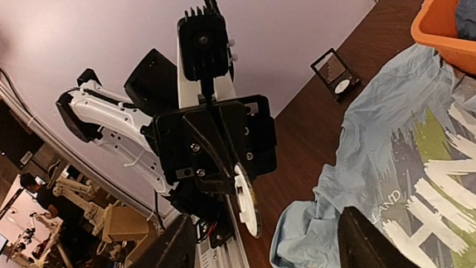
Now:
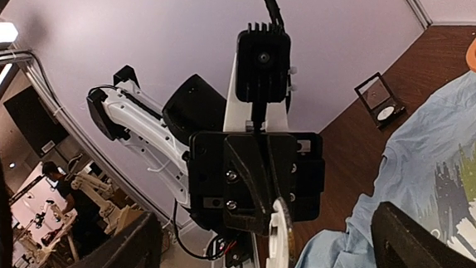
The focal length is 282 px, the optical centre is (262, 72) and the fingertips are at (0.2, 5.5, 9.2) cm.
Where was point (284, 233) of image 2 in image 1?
[248, 191]
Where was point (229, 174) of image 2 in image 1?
[193, 147]
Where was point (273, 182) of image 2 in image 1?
[231, 148]
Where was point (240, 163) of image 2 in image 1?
[200, 136]
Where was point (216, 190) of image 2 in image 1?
[185, 162]
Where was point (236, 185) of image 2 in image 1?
[201, 155]
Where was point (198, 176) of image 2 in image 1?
[167, 153]
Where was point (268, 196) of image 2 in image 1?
[229, 162]
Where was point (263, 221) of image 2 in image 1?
[229, 184]
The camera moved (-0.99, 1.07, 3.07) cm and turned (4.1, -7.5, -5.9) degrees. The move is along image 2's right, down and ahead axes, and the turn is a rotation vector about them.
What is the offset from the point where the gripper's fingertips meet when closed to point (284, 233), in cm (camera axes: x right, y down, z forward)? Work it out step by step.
In image 1: (248, 191)
Lens distortion: too large to triangulate
Estimated depth ~ 9.8 cm
Right of the camera ~ 0.9 cm
Down from the camera ~ 6.3 cm
From the fingertips = (right, down, depth) - fingertips = (0.9, 6.3, 9.8) - (0.2, 5.5, 9.2) = (0.7, 0.8, 0.6) cm
If I closed now, would that point be between the fingertips? maybe
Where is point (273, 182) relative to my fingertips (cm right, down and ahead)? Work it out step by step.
In image 1: (231, 148)
Lens distortion: too large to triangulate
Estimated depth ~ 14.3 cm
Right of the camera ~ 0.6 cm
Down from the camera ~ 5.8 cm
From the fingertips = (right, down, depth) - fingertips = (0.6, 5.8, 14.3) - (0.2, 5.5, 9.2) = (0.4, 0.3, 5.1) cm
If I closed now, would that point be between the fingertips? no
